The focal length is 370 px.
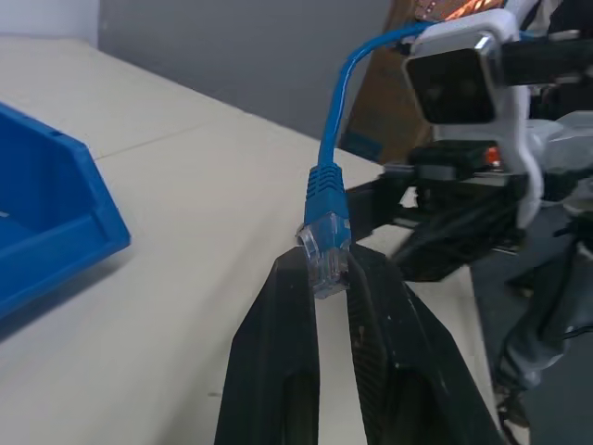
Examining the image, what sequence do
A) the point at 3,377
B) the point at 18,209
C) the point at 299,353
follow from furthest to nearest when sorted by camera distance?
the point at 18,209 > the point at 3,377 > the point at 299,353

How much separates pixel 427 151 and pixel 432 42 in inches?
1.97

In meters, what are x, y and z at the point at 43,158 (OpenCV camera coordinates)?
(-0.145, -0.038, 0.207)

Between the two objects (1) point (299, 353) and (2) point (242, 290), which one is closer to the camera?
(1) point (299, 353)

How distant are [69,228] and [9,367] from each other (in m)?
0.068

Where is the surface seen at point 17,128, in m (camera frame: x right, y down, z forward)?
(-0.161, -0.056, 0.207)

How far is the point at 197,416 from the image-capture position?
17.2cm

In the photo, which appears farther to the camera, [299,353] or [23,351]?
[23,351]

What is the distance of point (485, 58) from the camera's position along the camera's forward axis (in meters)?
0.145

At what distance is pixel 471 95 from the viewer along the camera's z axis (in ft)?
0.525

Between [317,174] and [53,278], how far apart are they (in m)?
0.138

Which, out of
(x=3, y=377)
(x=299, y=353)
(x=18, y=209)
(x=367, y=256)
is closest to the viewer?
(x=299, y=353)

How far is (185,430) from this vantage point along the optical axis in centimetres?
16.5

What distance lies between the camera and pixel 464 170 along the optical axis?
6.51 inches

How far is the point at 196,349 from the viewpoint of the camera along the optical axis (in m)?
0.202

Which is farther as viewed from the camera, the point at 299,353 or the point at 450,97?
the point at 450,97

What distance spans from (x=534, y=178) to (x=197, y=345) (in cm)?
19.5

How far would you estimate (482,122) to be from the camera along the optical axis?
0.170 meters

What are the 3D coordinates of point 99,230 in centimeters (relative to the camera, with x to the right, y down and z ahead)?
(-10.9, 0.3, 20.0)

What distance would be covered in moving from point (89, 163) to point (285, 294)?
0.178 metres

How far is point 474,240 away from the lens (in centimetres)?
14.6

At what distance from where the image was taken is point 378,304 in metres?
0.068
